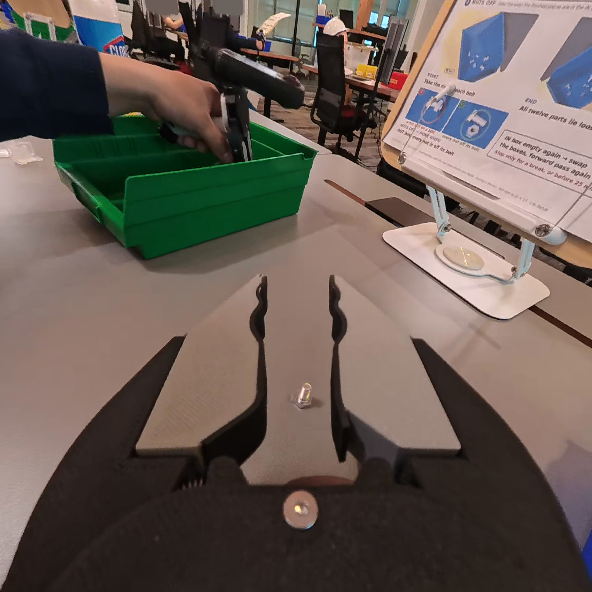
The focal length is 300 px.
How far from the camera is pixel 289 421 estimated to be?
23.0cm

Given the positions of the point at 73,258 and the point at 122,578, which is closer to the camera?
the point at 122,578

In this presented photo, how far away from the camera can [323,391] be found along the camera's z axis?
257 millimetres

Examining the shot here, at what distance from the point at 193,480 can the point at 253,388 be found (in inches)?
0.92

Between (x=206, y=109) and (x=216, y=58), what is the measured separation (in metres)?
0.054

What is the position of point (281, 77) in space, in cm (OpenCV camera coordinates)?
(-1.7, -26.8, 37.6)

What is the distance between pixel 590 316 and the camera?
409mm

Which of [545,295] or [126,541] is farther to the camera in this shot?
[545,295]

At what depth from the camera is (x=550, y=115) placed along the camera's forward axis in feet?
0.953

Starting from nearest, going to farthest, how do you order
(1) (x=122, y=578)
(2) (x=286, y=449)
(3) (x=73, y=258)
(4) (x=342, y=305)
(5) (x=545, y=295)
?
(1) (x=122, y=578) < (4) (x=342, y=305) < (2) (x=286, y=449) < (3) (x=73, y=258) < (5) (x=545, y=295)

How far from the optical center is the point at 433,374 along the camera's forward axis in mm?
80

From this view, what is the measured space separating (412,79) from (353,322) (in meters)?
0.444

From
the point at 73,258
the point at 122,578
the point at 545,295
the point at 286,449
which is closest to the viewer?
the point at 122,578

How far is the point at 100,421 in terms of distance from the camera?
0.067 m

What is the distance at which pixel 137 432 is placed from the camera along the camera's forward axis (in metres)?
0.065

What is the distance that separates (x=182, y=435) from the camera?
6.4 cm

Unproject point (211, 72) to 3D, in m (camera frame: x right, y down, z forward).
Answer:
(-0.104, -0.274, 0.376)

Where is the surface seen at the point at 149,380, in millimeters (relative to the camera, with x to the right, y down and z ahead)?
(-39, 23, 78)

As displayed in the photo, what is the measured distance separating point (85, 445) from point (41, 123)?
405 mm

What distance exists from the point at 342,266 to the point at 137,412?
1.197 feet

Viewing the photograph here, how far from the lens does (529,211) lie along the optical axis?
0.297m

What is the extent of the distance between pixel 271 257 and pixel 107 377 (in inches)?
9.28
